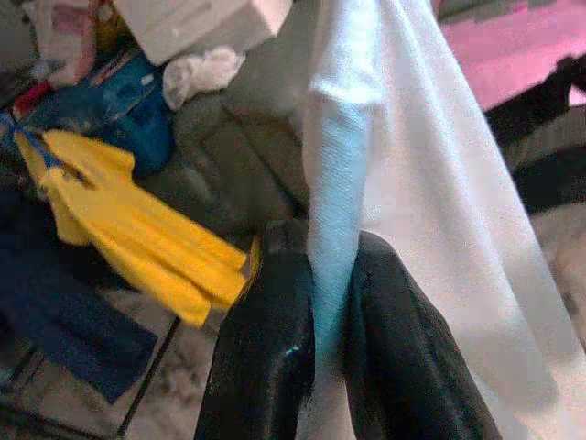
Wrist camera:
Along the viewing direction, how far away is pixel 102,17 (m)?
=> ~1.141 metres
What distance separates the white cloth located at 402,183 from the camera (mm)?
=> ~108 millimetres
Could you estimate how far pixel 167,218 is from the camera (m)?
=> ~0.848 metres
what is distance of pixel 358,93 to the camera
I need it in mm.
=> ~68 millimetres
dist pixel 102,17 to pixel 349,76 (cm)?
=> ~137.2 centimetres
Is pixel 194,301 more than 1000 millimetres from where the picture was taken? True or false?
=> False
